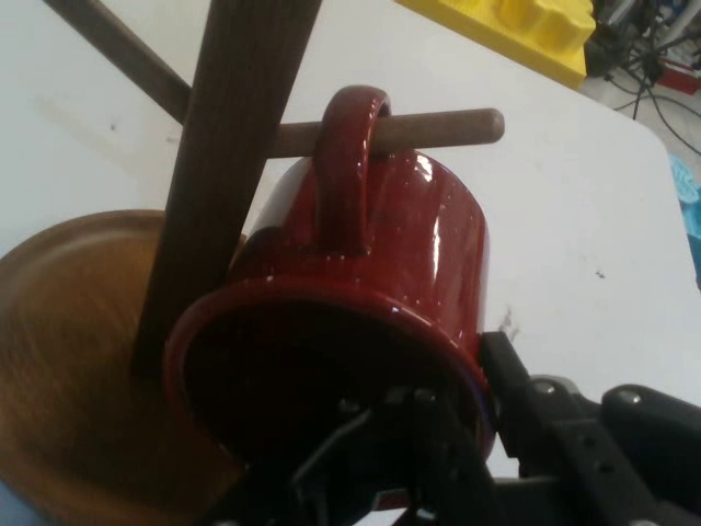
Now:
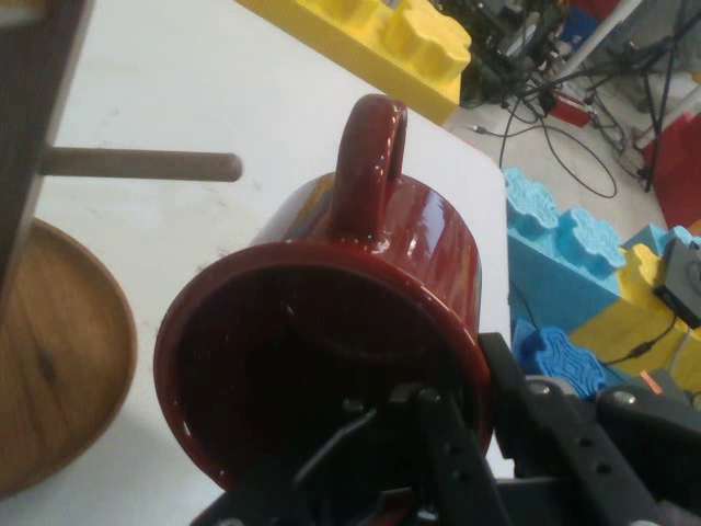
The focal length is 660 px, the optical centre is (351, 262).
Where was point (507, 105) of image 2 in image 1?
[611, 77]
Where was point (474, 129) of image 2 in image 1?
hidden
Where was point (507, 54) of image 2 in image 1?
[609, 23]
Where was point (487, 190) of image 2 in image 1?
[651, 162]
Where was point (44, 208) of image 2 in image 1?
hidden
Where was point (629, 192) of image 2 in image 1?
out of view
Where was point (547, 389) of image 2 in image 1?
on the gripper
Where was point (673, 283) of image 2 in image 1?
out of view
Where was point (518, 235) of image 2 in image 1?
hidden
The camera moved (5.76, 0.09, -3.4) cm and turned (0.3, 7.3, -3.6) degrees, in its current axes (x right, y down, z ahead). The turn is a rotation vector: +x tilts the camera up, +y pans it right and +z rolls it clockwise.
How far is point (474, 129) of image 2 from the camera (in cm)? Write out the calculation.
In image 1: hidden, so can't triangulate
Depth by eye ≈ 210.6 cm
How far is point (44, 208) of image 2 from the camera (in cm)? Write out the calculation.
In image 1: hidden, so can't triangulate
Depth by eye ≈ 37.6 cm
